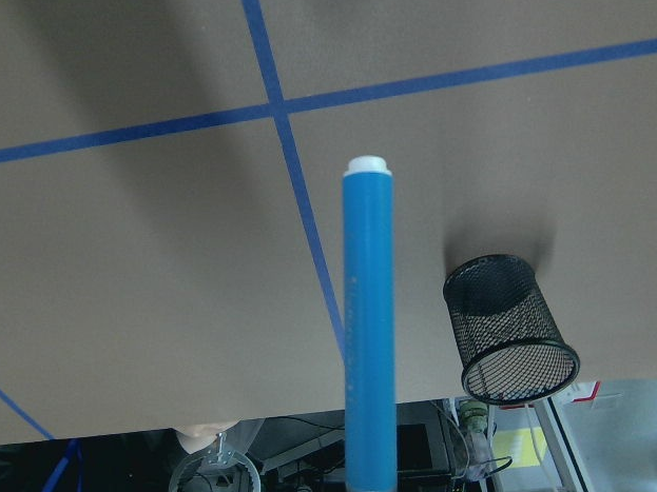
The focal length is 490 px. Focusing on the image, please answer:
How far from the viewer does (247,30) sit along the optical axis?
0.30m

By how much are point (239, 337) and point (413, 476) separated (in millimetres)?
1317

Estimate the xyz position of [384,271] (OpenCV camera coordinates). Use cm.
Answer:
(1.5, 0.7, 12.8)

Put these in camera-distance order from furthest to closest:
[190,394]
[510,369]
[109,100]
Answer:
[190,394] > [510,369] > [109,100]

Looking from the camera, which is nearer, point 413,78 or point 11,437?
point 413,78

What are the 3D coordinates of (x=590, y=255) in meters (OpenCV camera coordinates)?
(0.230, 0.008, 0.428)

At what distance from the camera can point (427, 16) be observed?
11.47 inches

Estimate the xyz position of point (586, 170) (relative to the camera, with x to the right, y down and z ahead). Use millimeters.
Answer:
(196, -57, 368)

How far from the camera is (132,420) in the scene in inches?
24.33

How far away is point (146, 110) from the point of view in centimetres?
33.0

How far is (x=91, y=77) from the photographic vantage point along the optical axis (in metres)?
0.31

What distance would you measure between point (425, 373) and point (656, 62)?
37.0 centimetres

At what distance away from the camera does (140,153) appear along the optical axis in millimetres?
353

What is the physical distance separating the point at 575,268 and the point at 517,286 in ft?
0.24

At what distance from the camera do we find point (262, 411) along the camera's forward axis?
60.4cm

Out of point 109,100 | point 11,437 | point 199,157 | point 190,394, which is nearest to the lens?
point 109,100

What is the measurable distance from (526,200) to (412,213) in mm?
90

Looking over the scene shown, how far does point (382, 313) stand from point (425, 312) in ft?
1.20

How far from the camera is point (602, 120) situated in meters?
0.34

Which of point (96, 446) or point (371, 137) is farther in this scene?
point (96, 446)

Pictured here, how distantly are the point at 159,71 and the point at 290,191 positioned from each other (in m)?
0.12

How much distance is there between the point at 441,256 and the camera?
428 mm
